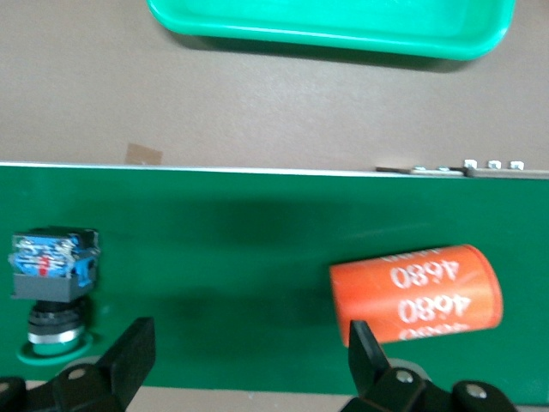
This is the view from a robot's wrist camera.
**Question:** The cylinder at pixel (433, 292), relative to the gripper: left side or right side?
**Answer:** right

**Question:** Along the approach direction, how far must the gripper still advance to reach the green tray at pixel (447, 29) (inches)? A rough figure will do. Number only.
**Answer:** 4

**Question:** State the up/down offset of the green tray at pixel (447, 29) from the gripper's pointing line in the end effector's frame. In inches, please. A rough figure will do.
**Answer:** up 7

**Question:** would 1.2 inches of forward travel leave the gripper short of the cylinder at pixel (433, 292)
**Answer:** no

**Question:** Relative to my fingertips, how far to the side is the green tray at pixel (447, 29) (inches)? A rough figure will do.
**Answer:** right 5

